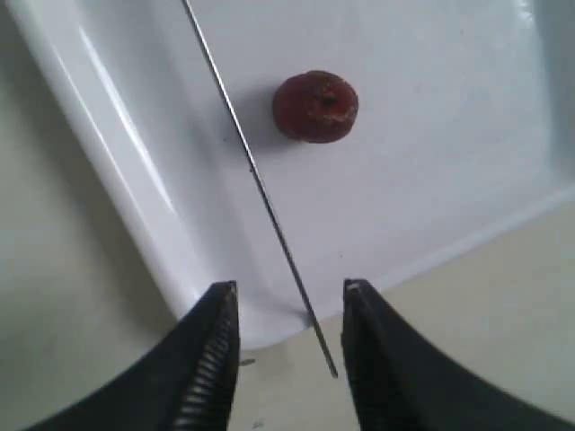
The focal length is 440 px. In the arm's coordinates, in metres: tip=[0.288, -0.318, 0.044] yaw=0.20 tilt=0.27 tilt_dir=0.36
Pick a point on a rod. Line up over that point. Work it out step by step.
Rod: pixel (208, 54)
Going straight down, the gripper lands at: (252, 234)
Gap right in the image ≈ -0.013 m
Gap up in the image ≈ 0.066 m
Image right, in the arm's axes = (cos(yaw), sin(yaw)) = (cos(0.20), sin(0.20)) = (0.980, 0.199)
Image up, in the arm's axes = (-sin(yaw), cos(yaw)) = (-0.199, 0.980)
Move = gap right · image right + gap up · image up = -0.013 · (0.980, 0.199) + 0.066 · (-0.199, 0.980) = (-0.026, 0.062) m
Goal = tip + move = (0.288, -0.318) + (-0.026, 0.062) = (0.262, -0.256) m
Distance to move = √((-0.026)² + 0.062²) = 0.067 m
Already lined up (within 0.02 m)? 0.067 ≥ 0.02, so no
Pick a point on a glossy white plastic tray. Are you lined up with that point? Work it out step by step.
Glossy white plastic tray: pixel (458, 152)
Going straight down, the gripper lands at: (252, 234)
Gap right in the image ≈ 0.086 m
Gap up in the image ≈ 0.027 m
Image right, in the arm's axes = (cos(yaw), sin(yaw)) = (cos(0.20), sin(0.20)) = (0.980, 0.199)
Image up, in the arm's axes = (-sin(yaw), cos(yaw)) = (-0.199, 0.980)
Move = gap right · image right + gap up · image up = 0.086 · (0.980, 0.199) + 0.027 · (-0.199, 0.980) = (0.079, 0.044) m
Goal = tip + move = (0.288, -0.318) + (0.079, 0.044) = (0.367, -0.274) m
Distance to move = √(0.079² + 0.044²) = 0.090 m
Lined up (within 0.02 m)? 0.090 ≥ 0.02, so no
